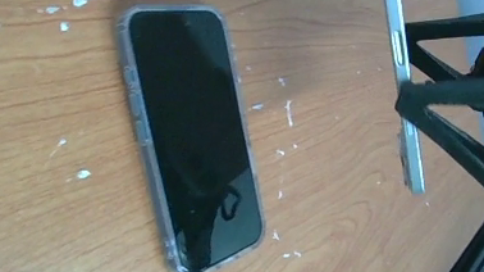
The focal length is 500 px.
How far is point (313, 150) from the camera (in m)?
0.39
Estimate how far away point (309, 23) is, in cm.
40.2
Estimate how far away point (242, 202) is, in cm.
31.0
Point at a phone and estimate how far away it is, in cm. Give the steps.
Position in the image: (174, 46)
Edge pixels: (165, 5), (219, 265)
Apparent size = sqrt((219 - 165)^2 + (265 - 5)^2) = 266 px
Actual size ≈ 14.9 cm
Depth = focal length * actual size / apparent size = 500 * 14.9 / 266 = 28.0 cm
